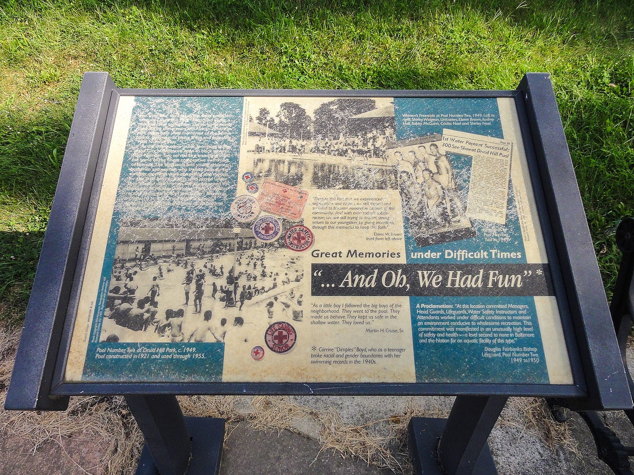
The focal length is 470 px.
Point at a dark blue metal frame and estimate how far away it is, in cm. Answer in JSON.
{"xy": [82, 210], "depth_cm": 100.6}
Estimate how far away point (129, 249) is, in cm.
100.4
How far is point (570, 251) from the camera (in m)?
0.965
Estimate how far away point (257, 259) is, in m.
1.001
